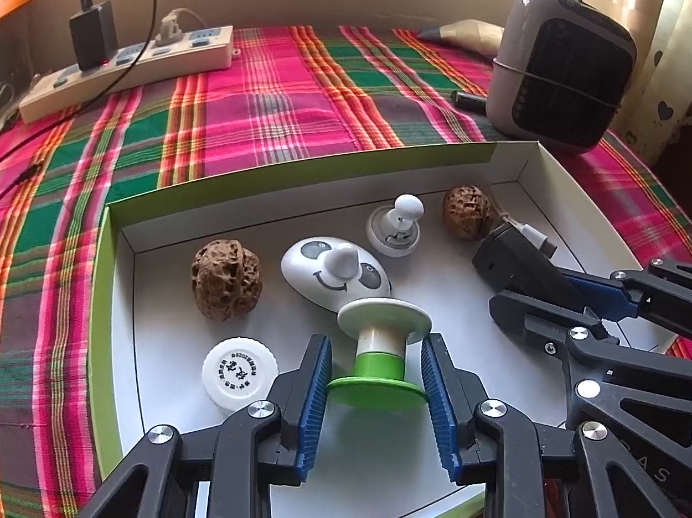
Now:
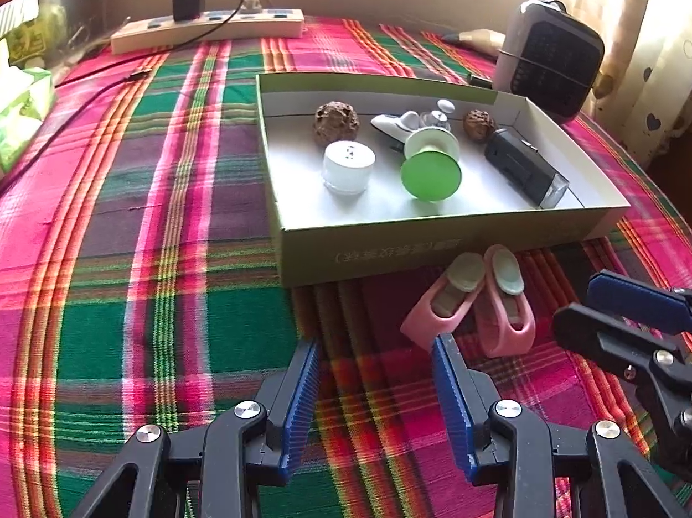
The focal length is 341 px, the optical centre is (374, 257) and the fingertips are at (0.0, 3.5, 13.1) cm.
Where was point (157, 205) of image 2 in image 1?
[42, 426]
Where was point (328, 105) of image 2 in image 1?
[202, 260]
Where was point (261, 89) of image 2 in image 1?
[117, 225]
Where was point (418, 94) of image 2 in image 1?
[371, 174]
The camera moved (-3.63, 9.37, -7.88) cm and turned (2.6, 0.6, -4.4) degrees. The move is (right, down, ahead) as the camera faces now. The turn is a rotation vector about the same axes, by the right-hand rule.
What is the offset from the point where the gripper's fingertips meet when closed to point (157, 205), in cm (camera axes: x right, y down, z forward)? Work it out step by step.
Match in image 1: (42, 426)
Lens distortion: too large to triangulate
Estimated depth ≈ 15.3 cm
Right of the camera ≈ -11.5 cm
Down from the camera ≈ -2.7 cm
From the fingertips = (right, down, depth) − fingertips = (-11.5, -2.7, 15.3) − (0.0, 3.5, 13.1) = (-11.5, -6.2, 2.2) cm
Between the fingers? no
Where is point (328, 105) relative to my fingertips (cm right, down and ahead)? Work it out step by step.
Match in image 1: (202, 260)
Lens distortion: too large to triangulate
Estimated depth ≈ 19.1 cm
Right of the camera ≈ -2.8 cm
Down from the camera ≈ -9.2 cm
From the fingertips = (right, down, depth) − fingertips = (-2.8, -9.2, 19.1) − (0.0, 3.5, 13.1) = (-2.8, -12.7, 6.0) cm
Between the fingers? no
